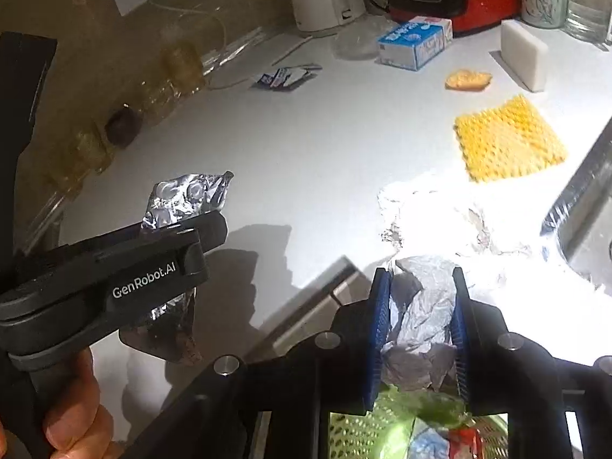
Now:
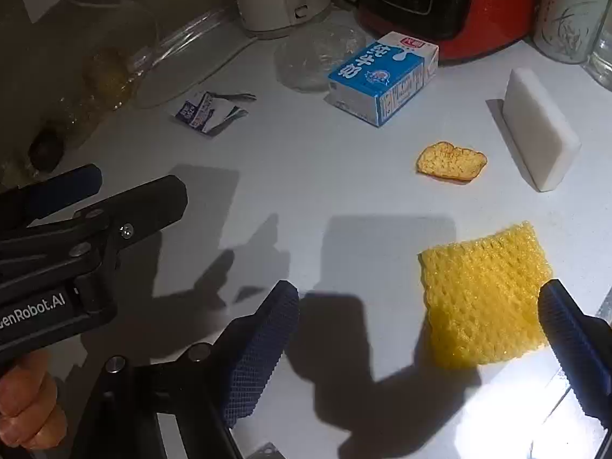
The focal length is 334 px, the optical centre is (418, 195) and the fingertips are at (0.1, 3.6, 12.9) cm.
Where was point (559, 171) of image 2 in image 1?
[541, 72]
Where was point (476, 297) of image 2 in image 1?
[495, 138]
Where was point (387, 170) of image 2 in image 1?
[426, 92]
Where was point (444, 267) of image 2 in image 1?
[470, 123]
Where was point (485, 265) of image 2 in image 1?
[498, 121]
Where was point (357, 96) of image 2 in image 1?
[400, 49]
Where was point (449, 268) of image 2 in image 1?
[474, 124]
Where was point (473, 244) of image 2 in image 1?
[489, 111]
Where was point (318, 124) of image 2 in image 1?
[374, 74]
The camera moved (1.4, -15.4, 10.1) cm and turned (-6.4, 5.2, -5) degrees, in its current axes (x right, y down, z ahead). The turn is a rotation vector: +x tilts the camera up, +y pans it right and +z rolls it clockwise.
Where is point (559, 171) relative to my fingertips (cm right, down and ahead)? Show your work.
Same point in image 1: (541, 72)
Lens distortion: too large to triangulate
Estimated depth ≈ 25.3 cm
Right of the camera ≈ 11.5 cm
Down from the camera ≈ -1.9 cm
Offset = (right, down, depth) - fingertips = (11.5, -1.9, 25.3) - (0.1, 3.6, 12.9) = (11.4, -5.5, 12.4) cm
Would the fingertips close on that exact spot? no
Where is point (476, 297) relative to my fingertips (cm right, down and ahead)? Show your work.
Same point in image 1: (495, 138)
Lens distortion: small
Corrected for the turn = (495, 138) rotated by (6.4, -5.2, 5) degrees = (471, 106)
Shift in y = 106 - 297 = -191 px
Pixels from centre = 106 - 195 = -89 px
Depth = (focal length × move down - pixels from centre × move ahead) / shift = (334 × (-15.4) - (-89) × 10.1) / (-191) = (-5143.6 - (-898.9)) / (-191) = -4244.7 / (-191) = 22.2 cm
Right of the camera ≈ 4.1 cm
Down from the camera ≈ 7.1 cm
Offset = (right, down, depth) - fingertips = (4.1, 7.1, 22.2) - (0.1, 3.6, 12.9) = (4.0, 3.5, 9.3) cm
Would the fingertips close on that exact spot? no
